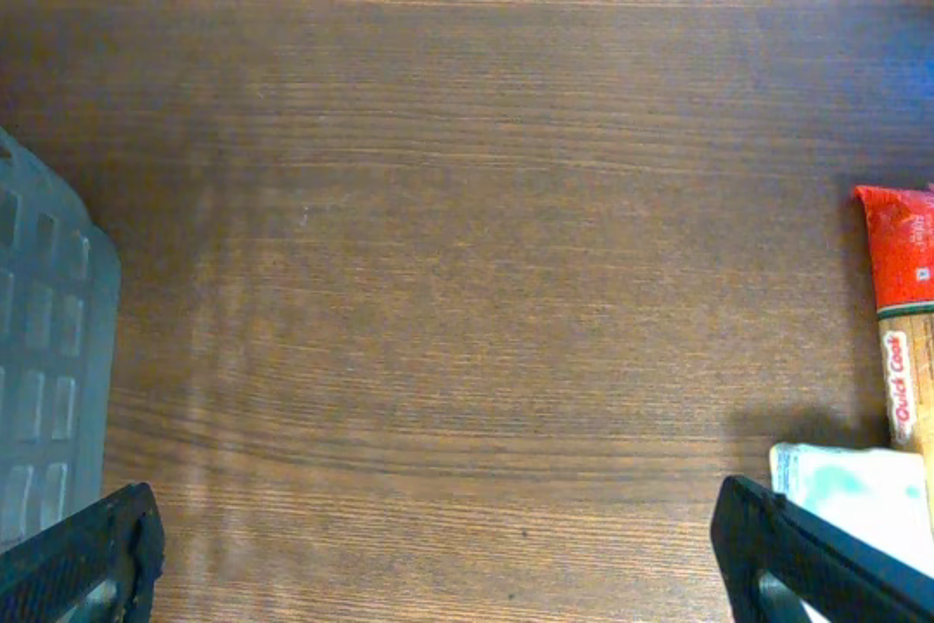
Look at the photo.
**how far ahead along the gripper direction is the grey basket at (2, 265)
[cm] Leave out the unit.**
13.1

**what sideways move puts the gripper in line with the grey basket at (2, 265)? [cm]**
left: 17.0

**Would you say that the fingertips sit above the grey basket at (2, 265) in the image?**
no

